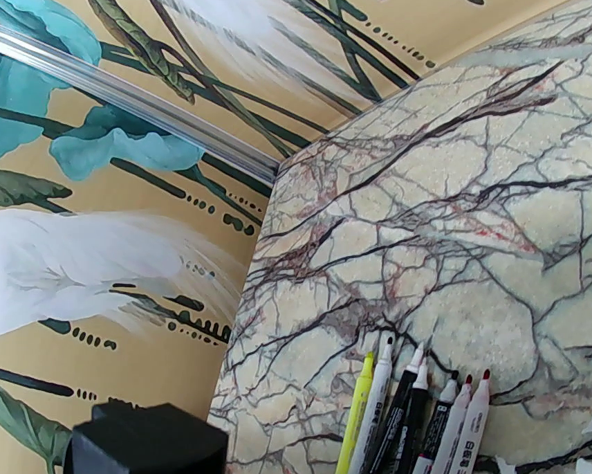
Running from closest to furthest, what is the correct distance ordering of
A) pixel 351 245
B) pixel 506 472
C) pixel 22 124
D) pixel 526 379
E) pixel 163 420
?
pixel 163 420, pixel 506 472, pixel 526 379, pixel 351 245, pixel 22 124

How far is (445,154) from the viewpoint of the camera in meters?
0.456

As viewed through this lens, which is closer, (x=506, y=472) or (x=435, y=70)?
(x=506, y=472)

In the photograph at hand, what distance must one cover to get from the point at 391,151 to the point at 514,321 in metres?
0.286

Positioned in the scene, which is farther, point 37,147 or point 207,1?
point 37,147

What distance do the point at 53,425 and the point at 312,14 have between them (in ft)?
2.228

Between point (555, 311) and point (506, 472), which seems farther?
point (555, 311)

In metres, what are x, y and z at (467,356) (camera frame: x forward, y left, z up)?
(0.332, -0.132, -0.089)

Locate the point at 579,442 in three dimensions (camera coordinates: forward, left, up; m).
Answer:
(0.222, -0.176, -0.120)

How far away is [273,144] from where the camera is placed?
825 mm

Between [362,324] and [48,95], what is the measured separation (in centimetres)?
63.7

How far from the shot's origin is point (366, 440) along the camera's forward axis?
35.8 centimetres

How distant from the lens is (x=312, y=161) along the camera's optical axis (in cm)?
70.8

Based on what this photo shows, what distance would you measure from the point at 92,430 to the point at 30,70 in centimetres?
77.7

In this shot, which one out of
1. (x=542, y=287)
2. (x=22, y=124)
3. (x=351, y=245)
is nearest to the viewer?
(x=542, y=287)

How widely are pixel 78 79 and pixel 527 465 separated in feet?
2.679

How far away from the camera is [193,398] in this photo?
716 mm

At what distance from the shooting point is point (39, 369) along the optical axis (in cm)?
59.4

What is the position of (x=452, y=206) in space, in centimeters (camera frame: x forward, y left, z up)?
(41.7, -14.5, 3.0)

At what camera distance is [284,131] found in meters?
0.783

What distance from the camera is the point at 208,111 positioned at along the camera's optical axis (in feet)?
2.541

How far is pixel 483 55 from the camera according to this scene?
465mm

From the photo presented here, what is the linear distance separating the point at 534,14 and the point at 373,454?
0.476 m
